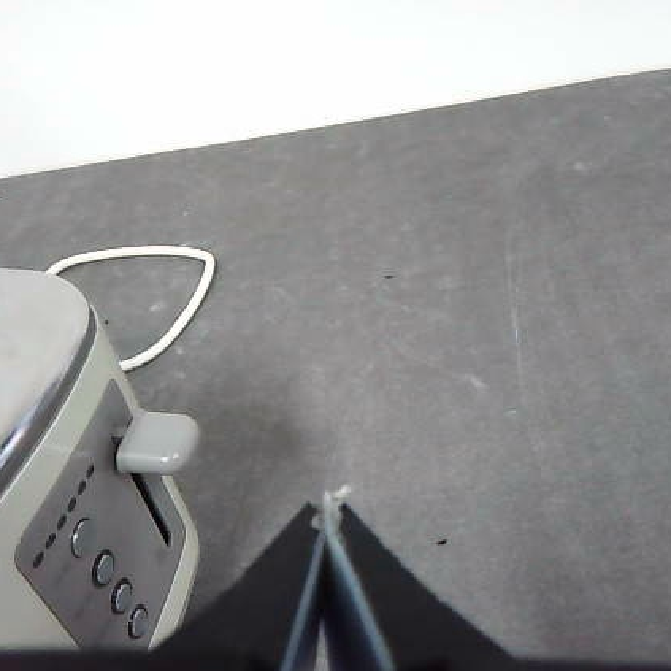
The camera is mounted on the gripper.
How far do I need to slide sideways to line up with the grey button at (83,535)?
left by 0.092 meters

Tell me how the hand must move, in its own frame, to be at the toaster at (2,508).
left by 0.102 meters; down by 0.044 meters; forward by 0.075 meters

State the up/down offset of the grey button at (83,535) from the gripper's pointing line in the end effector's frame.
down by 0.075 meters

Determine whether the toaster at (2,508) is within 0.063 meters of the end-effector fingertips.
no

